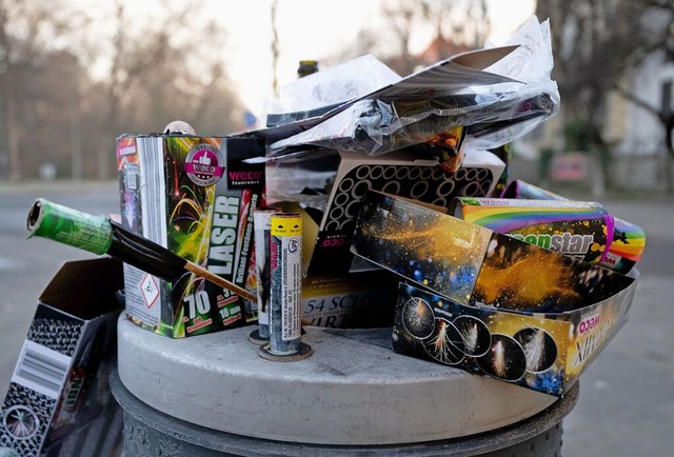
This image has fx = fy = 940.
### What's the biggest dimension of the green printed packaging near (191, 227)? Tell me briefly.
22.0 centimeters or so.

### Could you tell me the width of the green printed packaging near (191, 227)? Tell me briefly.
I'd say 14.0 centimeters.

### Which is bigger, really: the round concrete bin lid near (316, 389) or the discarded firework packaging near (491, 297)? Tell me briefly.
It'd be the round concrete bin lid.

